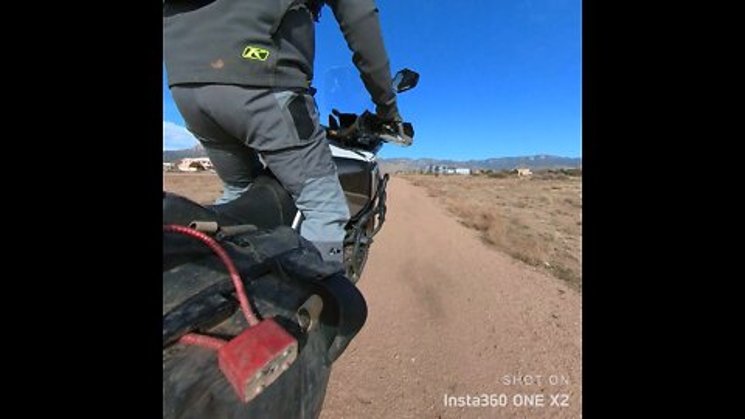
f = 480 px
direct distance the motorcycle fuel tank located at (x=356, y=177)–the motorcycle located at (x=351, y=177) ... 3 cm.
